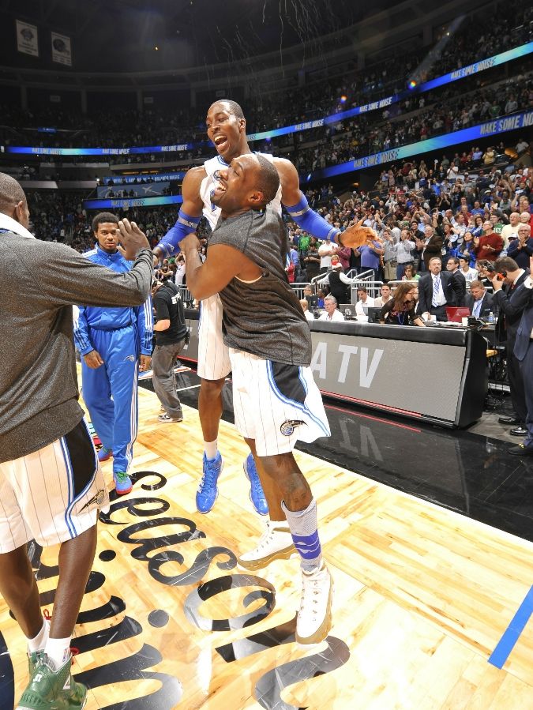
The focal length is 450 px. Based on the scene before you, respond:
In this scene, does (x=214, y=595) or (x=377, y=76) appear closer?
(x=214, y=595)

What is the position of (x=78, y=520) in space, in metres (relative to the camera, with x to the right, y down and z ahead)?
(-0.64, 0.57, 1.52)

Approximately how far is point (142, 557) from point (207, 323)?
4.49 feet

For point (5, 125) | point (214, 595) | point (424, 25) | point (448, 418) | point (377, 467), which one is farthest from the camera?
point (5, 125)

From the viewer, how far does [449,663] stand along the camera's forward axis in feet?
5.63

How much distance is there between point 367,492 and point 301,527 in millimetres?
1497

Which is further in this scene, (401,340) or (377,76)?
(377,76)

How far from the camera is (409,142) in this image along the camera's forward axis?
18953mm

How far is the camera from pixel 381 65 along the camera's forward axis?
880 inches

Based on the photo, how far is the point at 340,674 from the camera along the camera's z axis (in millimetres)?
1682

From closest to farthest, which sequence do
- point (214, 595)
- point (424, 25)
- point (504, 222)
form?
point (214, 595) → point (504, 222) → point (424, 25)

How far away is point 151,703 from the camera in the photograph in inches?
62.7

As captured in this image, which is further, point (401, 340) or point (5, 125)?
point (5, 125)

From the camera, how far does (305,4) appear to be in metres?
15.8

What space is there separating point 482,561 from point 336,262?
6686mm

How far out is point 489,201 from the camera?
1184 centimetres

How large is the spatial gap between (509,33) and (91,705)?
904 inches

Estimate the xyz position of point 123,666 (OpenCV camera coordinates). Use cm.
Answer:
(-57, 124, 177)

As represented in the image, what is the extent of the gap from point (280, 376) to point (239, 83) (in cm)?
3334

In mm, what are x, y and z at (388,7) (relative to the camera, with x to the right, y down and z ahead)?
(5670, -16200, 20750)

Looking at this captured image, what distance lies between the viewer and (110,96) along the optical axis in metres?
33.6

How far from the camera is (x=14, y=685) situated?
1.68m

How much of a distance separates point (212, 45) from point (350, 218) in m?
14.7
